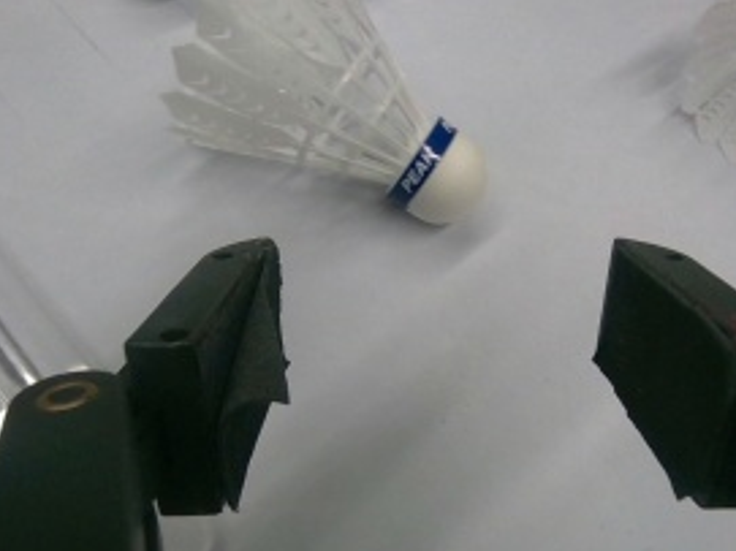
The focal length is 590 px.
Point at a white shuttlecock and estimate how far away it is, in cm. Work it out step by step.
Location: (294, 96)
Edge pixels: (197, 42), (457, 130)
Span in pixels = √((457 − 197)² + (130 − 42)²) = 274 px
Physical span ≈ 6.5 cm
Depth = focal length × physical span ÷ span in pixels = 590 × 6.5 ÷ 274 = 14.0 cm
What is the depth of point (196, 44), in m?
0.124
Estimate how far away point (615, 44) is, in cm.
20.4
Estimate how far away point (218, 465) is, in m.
0.080
